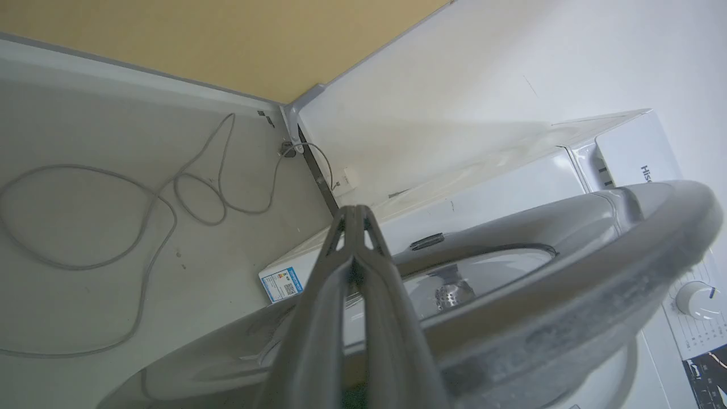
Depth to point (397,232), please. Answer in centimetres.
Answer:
55.1 centimetres
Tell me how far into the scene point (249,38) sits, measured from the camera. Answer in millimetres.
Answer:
681 millimetres
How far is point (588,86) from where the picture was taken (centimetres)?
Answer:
82.4 centimetres
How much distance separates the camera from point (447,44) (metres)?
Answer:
0.963 metres
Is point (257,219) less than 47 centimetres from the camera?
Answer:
no
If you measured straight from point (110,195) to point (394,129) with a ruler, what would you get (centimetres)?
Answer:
87.1 centimetres
